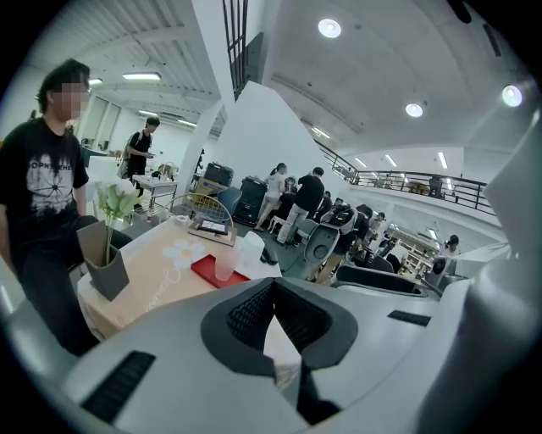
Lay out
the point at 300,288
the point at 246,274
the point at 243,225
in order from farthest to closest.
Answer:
the point at 243,225
the point at 246,274
the point at 300,288

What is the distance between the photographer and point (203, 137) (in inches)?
78.55

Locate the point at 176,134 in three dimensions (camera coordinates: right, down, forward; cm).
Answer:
(-318.6, -273.2, 325.2)

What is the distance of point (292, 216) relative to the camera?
8.217ft

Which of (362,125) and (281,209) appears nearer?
(281,209)

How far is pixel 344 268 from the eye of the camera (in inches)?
5.77

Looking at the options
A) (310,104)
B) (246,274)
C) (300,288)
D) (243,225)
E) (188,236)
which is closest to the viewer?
(300,288)

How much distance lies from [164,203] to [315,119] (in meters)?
6.00

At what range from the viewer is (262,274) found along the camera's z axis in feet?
1.66

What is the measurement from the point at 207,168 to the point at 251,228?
60.73 inches

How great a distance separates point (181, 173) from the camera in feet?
6.73

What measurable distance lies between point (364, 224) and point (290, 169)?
2.43m

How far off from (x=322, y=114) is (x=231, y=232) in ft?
20.41

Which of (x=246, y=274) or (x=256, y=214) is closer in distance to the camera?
(x=246, y=274)

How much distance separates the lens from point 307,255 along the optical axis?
126.3 cm

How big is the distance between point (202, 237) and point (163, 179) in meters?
1.78

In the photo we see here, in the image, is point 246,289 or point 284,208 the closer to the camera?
point 246,289

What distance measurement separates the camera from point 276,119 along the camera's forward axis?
110.02 inches

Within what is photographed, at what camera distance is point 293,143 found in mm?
3085

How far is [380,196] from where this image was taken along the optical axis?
378.9cm

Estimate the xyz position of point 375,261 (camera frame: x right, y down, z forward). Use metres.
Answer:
(1.356, 0.598, 1.353)

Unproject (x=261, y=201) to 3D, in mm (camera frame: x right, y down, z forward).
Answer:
(-233, -320, 2765)

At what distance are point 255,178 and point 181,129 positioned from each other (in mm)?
3466
